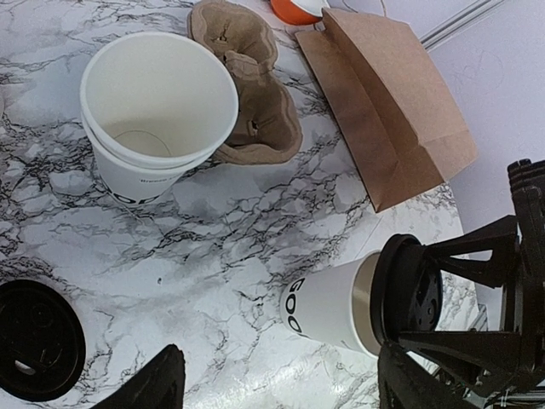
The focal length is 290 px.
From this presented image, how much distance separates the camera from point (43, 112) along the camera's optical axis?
195 millimetres

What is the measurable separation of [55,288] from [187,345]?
0.121 metres

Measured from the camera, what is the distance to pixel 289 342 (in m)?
0.274

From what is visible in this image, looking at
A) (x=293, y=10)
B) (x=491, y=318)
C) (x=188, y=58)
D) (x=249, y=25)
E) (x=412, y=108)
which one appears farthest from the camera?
(x=491, y=318)

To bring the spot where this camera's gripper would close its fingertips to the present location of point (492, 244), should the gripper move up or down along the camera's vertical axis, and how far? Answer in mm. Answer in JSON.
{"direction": "up", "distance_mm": 29}

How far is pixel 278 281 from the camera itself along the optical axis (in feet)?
0.942

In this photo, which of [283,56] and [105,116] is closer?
[105,116]

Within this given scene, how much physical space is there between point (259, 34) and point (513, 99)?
24.49 inches

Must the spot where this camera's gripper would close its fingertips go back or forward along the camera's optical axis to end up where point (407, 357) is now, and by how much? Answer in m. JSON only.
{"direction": "back", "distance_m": 0.017}

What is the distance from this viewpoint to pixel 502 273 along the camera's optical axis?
17.1 cm

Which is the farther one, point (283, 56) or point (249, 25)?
point (283, 56)

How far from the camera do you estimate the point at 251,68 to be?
26.6 cm

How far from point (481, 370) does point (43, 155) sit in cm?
36.5

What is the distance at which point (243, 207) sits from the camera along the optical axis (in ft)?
0.946

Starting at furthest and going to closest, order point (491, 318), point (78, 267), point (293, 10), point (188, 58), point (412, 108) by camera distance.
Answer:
point (491, 318), point (293, 10), point (412, 108), point (78, 267), point (188, 58)

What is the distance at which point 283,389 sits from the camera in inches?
10.03

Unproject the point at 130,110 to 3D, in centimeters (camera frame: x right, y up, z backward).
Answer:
(-11.4, 7.7, -19.4)

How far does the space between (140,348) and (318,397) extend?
0.652 ft

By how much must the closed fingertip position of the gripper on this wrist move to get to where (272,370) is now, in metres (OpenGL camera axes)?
(-0.007, -0.105, -0.162)

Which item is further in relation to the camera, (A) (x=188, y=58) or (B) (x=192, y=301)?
(B) (x=192, y=301)

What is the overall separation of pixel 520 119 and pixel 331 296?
0.668m

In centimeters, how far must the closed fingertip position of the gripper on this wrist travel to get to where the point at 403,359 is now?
4.2

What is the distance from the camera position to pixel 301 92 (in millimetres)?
388

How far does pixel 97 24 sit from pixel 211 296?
1.079 ft

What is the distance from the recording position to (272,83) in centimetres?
28.5

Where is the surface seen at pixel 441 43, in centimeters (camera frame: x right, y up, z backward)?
(45.2, 46.0, -61.4)

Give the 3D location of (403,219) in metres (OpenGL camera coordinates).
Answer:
(0.207, -0.015, -0.444)
